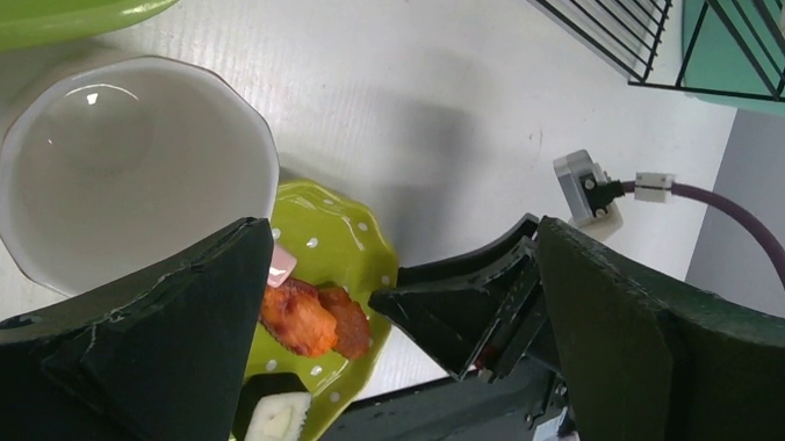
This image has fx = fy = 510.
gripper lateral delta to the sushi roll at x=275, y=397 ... left: 7.9 cm
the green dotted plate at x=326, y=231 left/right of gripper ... left
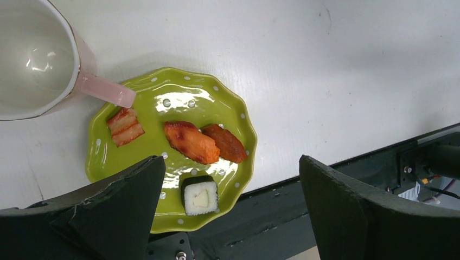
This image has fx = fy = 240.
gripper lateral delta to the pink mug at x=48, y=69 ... left: 18.1 cm
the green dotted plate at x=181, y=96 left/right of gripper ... left
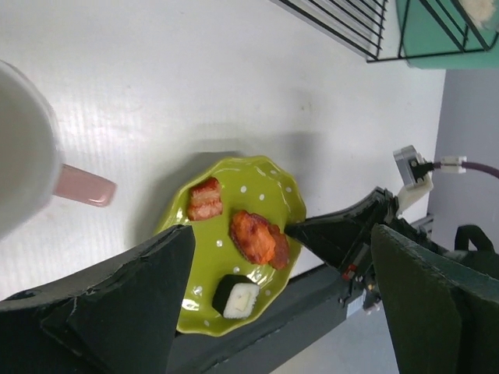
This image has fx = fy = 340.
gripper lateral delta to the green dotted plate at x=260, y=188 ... left: 2.6 cm
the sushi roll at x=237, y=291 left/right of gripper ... left
